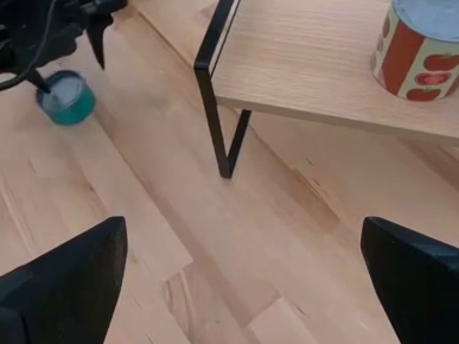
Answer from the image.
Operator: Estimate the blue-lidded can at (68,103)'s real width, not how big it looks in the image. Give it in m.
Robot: 0.06 metres
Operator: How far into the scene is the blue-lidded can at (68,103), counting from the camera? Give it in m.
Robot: 0.46 metres
